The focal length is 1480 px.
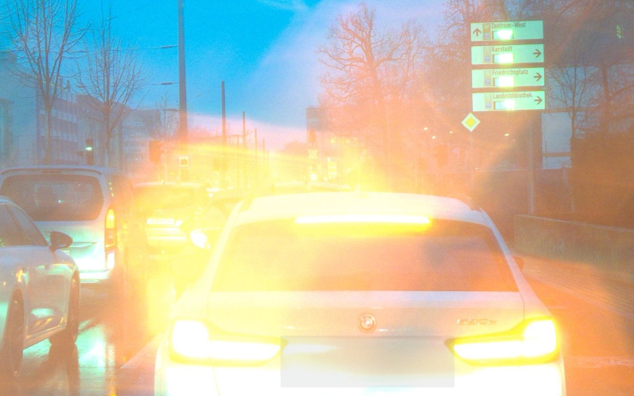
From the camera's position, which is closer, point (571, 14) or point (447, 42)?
point (571, 14)

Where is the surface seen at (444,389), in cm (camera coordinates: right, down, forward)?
(51, 76, 587)

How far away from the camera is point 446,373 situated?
19.4ft

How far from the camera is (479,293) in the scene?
19.3 ft

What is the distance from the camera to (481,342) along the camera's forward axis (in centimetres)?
589

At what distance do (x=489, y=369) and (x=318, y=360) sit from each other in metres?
0.68

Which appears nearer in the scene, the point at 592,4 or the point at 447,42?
the point at 592,4

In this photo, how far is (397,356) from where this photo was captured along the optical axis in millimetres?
5913

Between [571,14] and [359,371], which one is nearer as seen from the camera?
[359,371]

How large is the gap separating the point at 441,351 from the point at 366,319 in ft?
1.08

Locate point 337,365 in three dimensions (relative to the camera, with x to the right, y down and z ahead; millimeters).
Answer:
(82, 666, 5904)

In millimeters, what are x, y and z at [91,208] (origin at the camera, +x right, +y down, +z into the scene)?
(-2827, 126, 18596)

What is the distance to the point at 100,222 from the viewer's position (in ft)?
60.9

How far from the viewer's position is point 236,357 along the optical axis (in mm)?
5908

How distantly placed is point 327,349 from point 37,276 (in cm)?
634

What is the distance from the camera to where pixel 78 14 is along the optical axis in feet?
112

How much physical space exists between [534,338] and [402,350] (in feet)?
1.74

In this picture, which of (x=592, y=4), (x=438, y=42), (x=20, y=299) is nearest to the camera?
(x=20, y=299)

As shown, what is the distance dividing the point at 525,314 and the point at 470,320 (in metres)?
0.23

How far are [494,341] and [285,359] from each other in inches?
33.0

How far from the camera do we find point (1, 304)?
1082 centimetres

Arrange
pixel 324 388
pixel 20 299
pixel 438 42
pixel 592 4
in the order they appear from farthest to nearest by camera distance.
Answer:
pixel 438 42
pixel 592 4
pixel 20 299
pixel 324 388

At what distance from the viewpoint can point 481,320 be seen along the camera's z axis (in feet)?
19.4
